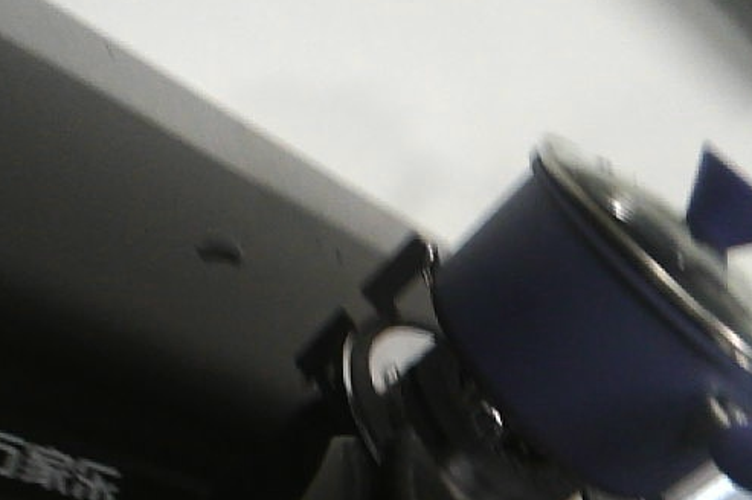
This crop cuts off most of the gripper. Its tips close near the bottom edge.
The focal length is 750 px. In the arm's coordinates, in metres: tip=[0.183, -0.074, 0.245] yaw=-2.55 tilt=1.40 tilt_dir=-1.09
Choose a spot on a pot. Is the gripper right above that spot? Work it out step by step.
Pot: pixel (595, 308)
Going straight down, the gripper lands: below the picture
Offset right in the picture: about 0.114 m
Offset up in the picture: about 0.159 m
Picture right, in the arm's axes = (cos(yaw), sin(yaw)) = (cos(-2.55), sin(-2.55)) = (-0.830, -0.558)
Picture up, in the arm's axes = (-sin(yaw), cos(yaw)) = (0.558, -0.830)
Move = offset right * picture right + offset up * picture up = 0.114 * (-0.830, -0.558) + 0.159 * (0.558, -0.830) = (-0.006, -0.196) m
Goal = tip + move = (0.183, -0.074) + (-0.006, -0.196) = (0.177, -0.270) m
Distance to move = sqrt((-0.006)^2 + (-0.196)^2) = 0.196 m
Lined up (within 0.02 m)? 0.196 >= 0.02, so no
